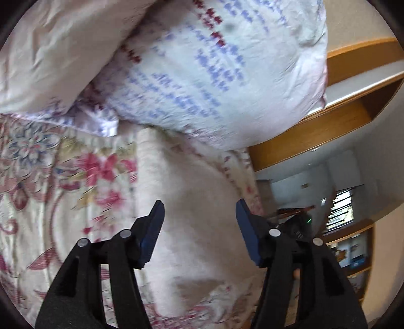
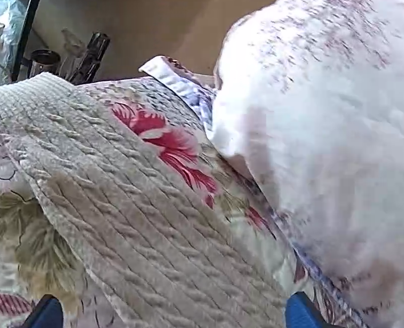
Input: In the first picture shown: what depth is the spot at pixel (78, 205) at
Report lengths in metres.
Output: It's about 0.113 m away.
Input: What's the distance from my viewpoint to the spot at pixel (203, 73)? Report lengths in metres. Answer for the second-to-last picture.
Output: Around 0.121 m.
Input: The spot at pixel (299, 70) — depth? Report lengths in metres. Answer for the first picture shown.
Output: 0.130 m.
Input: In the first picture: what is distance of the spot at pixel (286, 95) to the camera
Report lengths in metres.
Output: Somewhere near 0.163 m.
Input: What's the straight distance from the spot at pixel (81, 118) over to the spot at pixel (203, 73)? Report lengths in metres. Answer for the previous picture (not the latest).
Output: Estimated: 0.133 m.
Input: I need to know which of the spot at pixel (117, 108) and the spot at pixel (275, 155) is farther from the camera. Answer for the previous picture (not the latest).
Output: The spot at pixel (275, 155) sits farther back.
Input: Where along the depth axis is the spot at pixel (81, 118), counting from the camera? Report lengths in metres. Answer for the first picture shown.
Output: It's 0.123 m away.
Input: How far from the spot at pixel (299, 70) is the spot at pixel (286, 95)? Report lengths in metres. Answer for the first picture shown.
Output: Best guess: 0.040 m.
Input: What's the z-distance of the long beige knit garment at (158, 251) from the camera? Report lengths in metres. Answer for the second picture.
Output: Depth: 0.173 m.
